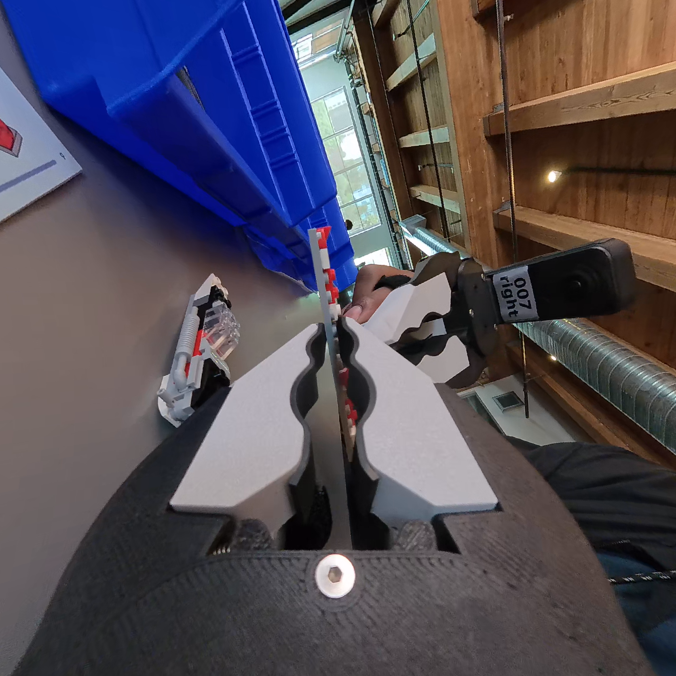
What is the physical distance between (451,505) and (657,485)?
0.424 metres

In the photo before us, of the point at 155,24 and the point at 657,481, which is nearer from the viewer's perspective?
the point at 155,24

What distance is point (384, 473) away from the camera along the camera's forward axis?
6.8 cm

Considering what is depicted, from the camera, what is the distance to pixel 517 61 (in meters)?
3.951

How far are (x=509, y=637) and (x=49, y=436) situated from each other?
11.1 centimetres

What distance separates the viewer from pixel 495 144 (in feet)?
15.203

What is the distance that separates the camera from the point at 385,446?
75mm

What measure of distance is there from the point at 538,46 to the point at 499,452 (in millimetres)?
5069

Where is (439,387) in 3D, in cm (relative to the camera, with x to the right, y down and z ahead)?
(3.0, 1.5, 9.4)

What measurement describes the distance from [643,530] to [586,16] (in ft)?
14.235

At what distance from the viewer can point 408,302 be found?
0.185 m

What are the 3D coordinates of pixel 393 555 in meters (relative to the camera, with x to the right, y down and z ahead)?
(0.009, 0.036, 0.051)

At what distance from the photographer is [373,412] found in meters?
0.085

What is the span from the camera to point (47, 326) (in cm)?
9.7

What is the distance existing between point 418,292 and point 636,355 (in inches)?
127.47

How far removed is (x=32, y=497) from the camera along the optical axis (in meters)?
0.076

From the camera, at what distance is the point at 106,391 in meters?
0.109

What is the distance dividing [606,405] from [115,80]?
17.018ft

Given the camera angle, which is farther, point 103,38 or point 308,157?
point 308,157

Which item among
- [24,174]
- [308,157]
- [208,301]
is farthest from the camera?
[308,157]

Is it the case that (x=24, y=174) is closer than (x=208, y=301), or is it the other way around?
(x=24, y=174)

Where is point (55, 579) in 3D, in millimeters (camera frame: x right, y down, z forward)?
(-68, 58, 74)

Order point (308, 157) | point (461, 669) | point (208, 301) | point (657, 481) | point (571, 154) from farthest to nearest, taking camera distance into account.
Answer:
point (571, 154)
point (657, 481)
point (308, 157)
point (208, 301)
point (461, 669)
